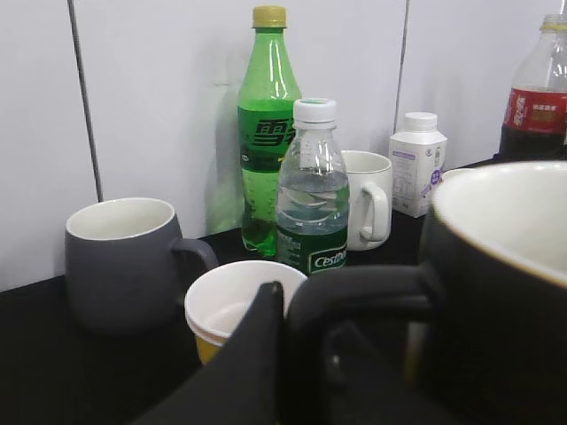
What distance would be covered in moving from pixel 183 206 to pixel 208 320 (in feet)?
0.743

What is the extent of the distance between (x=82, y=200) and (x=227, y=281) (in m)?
0.206

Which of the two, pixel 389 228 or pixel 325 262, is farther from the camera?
pixel 389 228

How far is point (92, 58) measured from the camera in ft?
1.206

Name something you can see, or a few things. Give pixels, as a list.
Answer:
- handle (355,297)

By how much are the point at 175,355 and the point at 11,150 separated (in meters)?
0.212

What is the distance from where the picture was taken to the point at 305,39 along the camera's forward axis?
0.486 metres

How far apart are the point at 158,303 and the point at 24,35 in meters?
0.229

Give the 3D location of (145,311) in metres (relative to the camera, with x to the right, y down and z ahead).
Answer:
(-0.099, 0.082, 0.315)

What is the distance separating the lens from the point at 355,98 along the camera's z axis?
0.555 meters

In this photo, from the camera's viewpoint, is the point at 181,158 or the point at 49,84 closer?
the point at 49,84

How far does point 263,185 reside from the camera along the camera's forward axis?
0.403 m

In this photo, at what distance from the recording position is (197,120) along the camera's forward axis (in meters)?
0.433

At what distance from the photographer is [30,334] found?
1.059 ft

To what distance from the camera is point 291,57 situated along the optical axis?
0.482 meters

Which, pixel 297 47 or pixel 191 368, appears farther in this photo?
pixel 297 47

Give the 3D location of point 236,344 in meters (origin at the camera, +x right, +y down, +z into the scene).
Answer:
(-0.008, 0.026, 0.078)

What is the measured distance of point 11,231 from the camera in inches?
14.54
